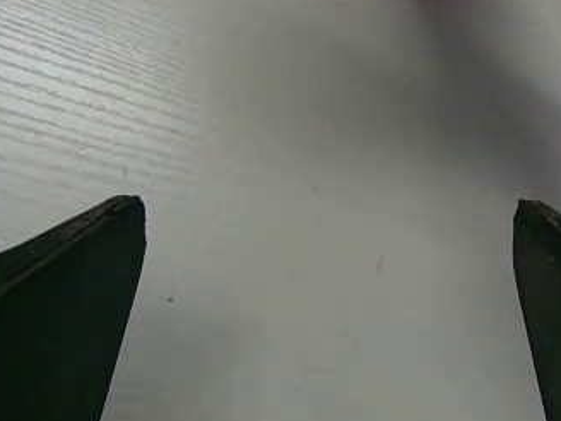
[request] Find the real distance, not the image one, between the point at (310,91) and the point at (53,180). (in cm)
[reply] Approx. 10.9 cm.
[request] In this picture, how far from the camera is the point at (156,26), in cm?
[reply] Approx. 24.3 cm.
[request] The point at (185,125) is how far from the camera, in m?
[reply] Approx. 0.250 m.
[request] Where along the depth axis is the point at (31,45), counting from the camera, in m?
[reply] Approx. 0.220 m.
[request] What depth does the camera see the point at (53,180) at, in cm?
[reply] Approx. 22.6 cm.
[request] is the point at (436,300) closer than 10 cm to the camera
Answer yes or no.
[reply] No.
